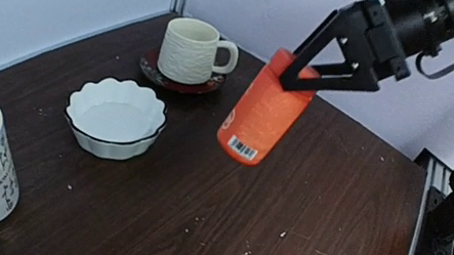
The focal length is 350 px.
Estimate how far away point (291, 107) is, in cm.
29.7
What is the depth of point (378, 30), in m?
0.22
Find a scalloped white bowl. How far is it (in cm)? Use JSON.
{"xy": [116, 117], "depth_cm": 49.0}
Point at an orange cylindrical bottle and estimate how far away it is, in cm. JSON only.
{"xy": [266, 111], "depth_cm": 30.2}
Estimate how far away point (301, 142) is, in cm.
56.5
